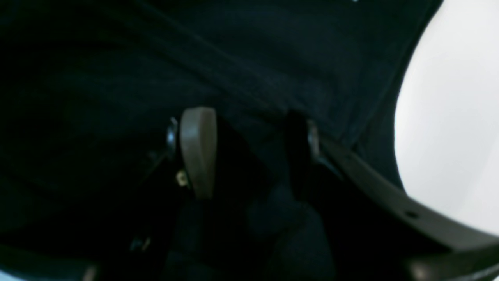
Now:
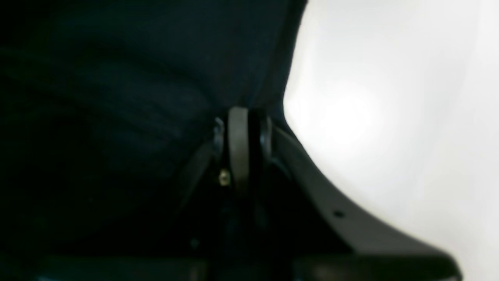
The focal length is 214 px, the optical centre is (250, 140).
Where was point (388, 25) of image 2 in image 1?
[476, 32]
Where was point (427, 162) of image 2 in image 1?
[488, 156]
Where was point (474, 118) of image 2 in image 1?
out of view
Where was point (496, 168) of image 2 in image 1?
out of view
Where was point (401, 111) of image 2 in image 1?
[476, 109]
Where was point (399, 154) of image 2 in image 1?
[467, 146]
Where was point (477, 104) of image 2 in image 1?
out of view
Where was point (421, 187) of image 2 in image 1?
[480, 178]
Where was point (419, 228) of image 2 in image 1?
[472, 214]
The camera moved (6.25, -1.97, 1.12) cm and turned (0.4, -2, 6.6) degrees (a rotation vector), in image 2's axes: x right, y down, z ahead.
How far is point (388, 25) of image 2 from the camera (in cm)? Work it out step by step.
Same point in image 1: (476, 32)
Lens distortion: too large to triangulate
Depth: about 11.4 cm
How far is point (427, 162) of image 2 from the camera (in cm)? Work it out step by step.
Same point in image 1: (488, 156)
Lens distortion: too large to triangulate
Depth: about 12.5 cm
